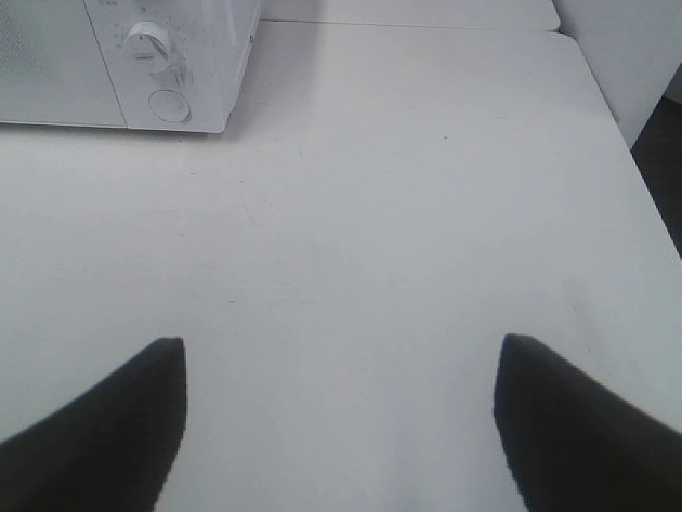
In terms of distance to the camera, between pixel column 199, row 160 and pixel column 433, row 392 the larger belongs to pixel column 199, row 160.
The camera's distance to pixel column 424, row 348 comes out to 38.9 cm.
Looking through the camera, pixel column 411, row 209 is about 47.6 cm away.
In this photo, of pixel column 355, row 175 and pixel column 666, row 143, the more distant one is pixel column 666, row 143.
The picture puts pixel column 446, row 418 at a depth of 35.7 cm.
